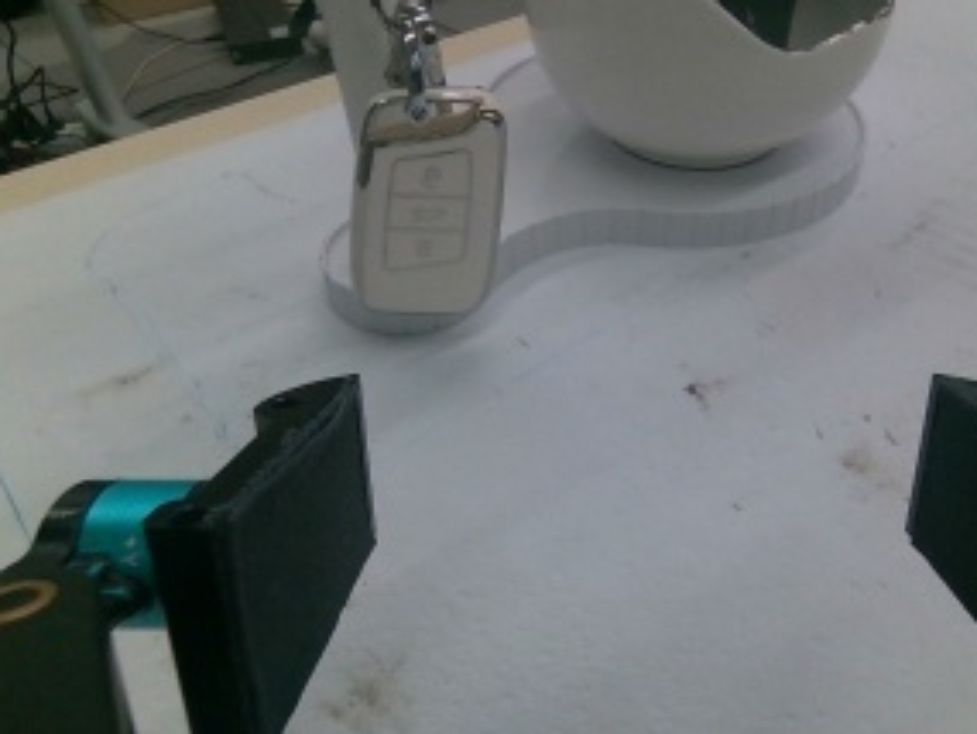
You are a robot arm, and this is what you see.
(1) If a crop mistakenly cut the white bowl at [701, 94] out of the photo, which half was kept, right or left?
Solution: left
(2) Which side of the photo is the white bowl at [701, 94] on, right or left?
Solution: right
